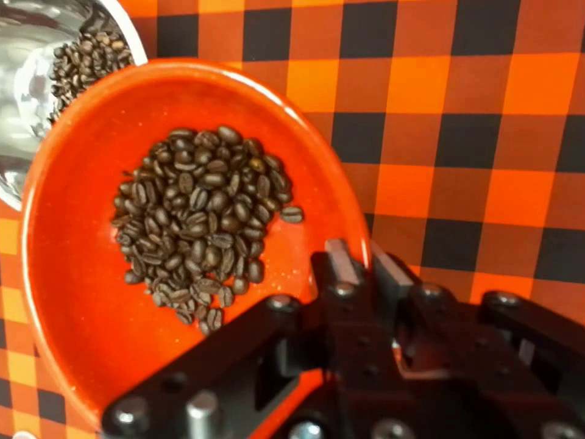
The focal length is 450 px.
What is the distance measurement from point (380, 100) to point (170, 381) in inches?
11.98

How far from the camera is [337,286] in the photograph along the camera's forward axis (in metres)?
0.13

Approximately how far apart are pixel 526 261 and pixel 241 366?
0.32m

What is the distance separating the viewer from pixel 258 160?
0.655 ft

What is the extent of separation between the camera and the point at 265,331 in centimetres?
10.7

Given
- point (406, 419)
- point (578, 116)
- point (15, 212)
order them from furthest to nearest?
point (15, 212)
point (578, 116)
point (406, 419)

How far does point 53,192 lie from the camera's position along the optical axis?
180mm

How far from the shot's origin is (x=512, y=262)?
35.2 centimetres

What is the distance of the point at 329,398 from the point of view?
92 mm

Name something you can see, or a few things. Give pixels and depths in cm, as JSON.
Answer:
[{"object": "red bowl", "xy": [75, 231], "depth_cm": 19.8}]

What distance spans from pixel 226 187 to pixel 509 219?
241 mm

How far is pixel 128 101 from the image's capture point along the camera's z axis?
17.2 cm

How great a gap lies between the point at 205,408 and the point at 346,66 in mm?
315

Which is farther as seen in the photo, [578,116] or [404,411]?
[578,116]

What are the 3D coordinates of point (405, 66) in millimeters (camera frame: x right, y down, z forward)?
(85, -115, 342)

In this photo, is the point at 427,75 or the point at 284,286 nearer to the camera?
the point at 284,286

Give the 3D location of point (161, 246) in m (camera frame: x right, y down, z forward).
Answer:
(-0.062, 0.012, 0.207)

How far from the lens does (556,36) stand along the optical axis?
1.032 feet
